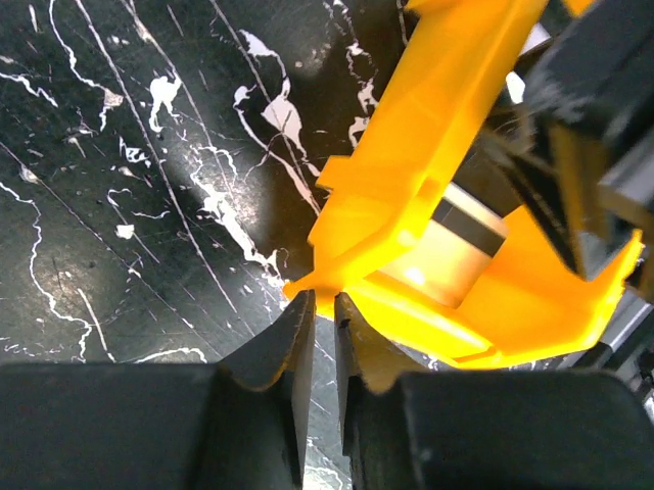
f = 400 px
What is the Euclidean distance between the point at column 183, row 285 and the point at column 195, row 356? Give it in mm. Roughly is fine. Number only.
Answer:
35
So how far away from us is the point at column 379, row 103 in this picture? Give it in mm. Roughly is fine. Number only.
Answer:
177
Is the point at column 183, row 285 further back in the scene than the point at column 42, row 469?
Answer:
yep
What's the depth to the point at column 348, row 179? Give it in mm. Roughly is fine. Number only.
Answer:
162
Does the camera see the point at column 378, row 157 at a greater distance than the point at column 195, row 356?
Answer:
nope
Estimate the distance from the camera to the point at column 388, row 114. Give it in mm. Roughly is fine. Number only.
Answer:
166
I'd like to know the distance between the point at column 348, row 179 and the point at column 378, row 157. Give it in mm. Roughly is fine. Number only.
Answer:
15
